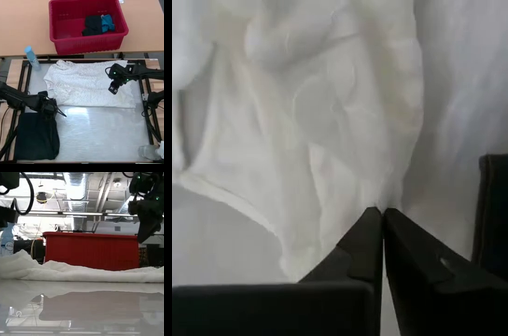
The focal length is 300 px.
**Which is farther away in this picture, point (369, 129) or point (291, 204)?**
Point (291, 204)

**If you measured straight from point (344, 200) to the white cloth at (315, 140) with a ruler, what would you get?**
3.1 centimetres

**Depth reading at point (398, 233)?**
8.2 centimetres

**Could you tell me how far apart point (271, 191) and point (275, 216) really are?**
1.4 centimetres

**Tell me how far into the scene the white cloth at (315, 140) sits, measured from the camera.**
14.1 centimetres

